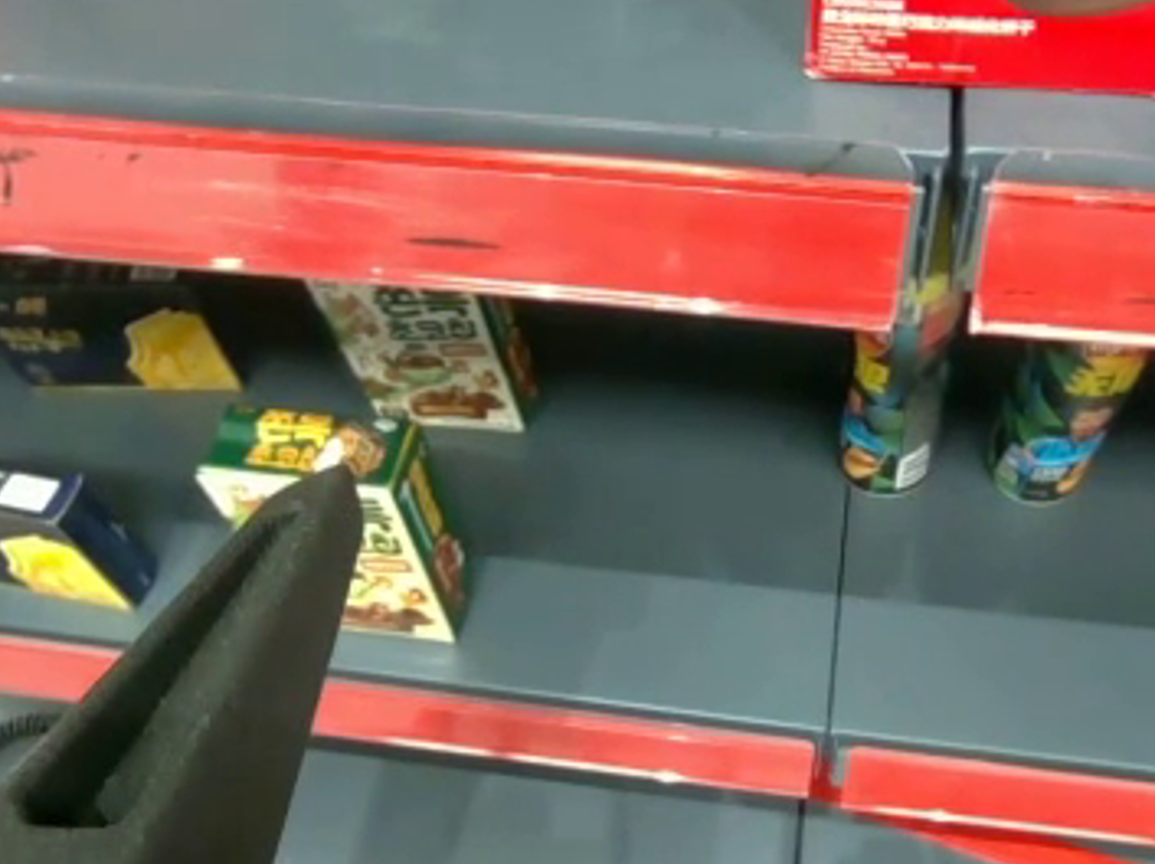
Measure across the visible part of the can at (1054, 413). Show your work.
True span ≈ 6.1 cm
Edges: (1011, 390), (1103, 439)
Span in the image = √((1103 - 1011)² + (439 - 390)²) = 104 px
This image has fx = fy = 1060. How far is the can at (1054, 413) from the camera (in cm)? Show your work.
Depth = focal length · true span / span in the image = 1060 · 6.1 / 104 = 62.2 cm
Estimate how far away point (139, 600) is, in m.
0.655
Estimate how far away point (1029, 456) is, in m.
0.645
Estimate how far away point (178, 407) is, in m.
0.715
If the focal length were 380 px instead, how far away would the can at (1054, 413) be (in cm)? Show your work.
Depth = focal length · true span / span in the image = 380 · 6.1 / 104 = 22.3 cm
